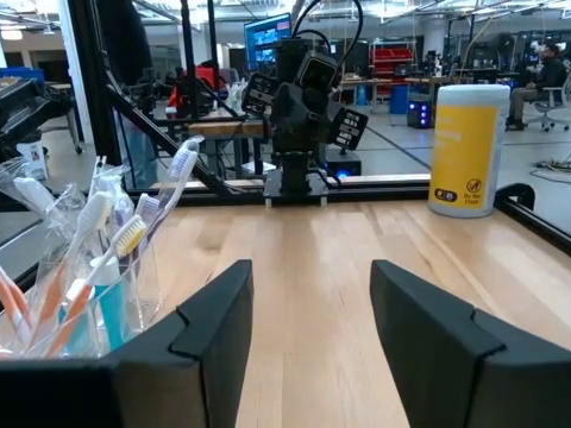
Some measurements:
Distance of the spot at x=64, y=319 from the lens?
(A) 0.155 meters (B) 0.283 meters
B

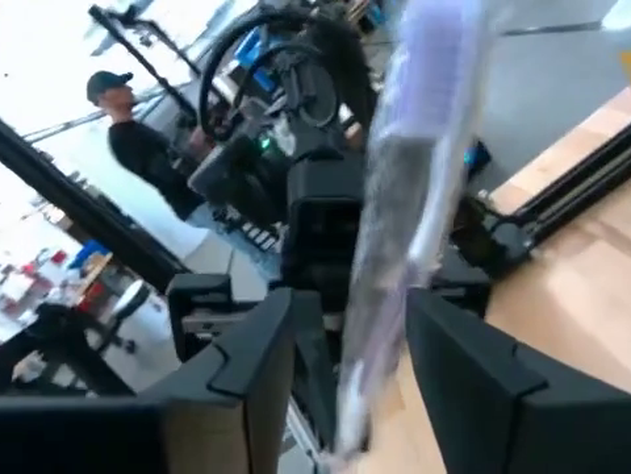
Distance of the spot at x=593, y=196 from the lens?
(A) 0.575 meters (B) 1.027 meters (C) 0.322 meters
A

